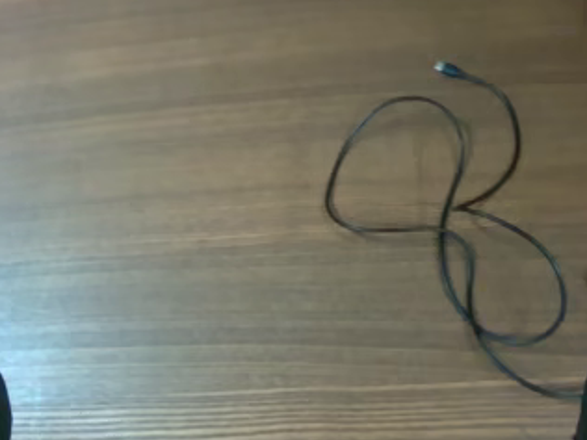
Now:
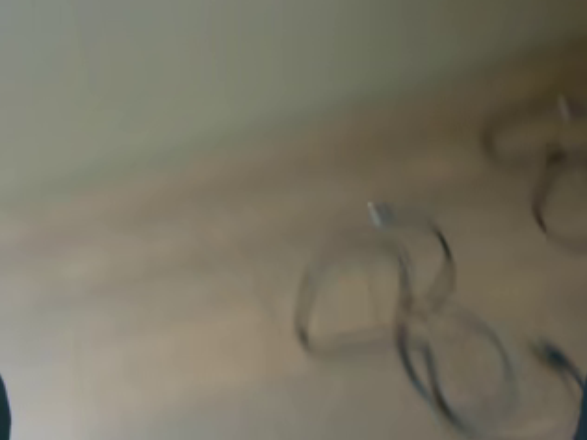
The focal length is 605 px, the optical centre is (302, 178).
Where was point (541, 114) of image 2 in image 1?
out of view
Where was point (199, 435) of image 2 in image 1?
[202, 297]
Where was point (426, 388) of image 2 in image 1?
[460, 302]
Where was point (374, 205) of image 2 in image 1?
[440, 59]
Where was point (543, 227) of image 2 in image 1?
out of view
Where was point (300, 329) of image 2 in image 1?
[328, 200]
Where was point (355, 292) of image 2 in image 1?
[399, 166]
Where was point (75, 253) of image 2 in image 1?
[82, 50]
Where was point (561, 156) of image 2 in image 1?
out of view
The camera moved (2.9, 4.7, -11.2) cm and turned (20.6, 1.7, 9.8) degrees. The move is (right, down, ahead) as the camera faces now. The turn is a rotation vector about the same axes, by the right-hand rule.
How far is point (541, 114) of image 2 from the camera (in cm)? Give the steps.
In image 1: out of view, so can't triangulate
Estimated depth ≈ 75.7 cm
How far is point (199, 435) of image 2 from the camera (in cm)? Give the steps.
In image 1: (202, 297)
Lens distortion: small
With the camera's turn undone = (202, 297) rotated by (-20.6, -1.7, -9.8) degrees = (212, 573)
Parallax in y = 573 − 435 = 138 px
Pixels from centre = 573 − 178 = 395 px
Depth = (focal length × move down − pixels from centre × move ahead) ÷ parallax = (605 × 4.7 − 395 × (-11.2)) ÷ 138 = (2843.5 − (-4424)) ÷ 138 = 7267.5 ÷ 138 = 52.7 cm
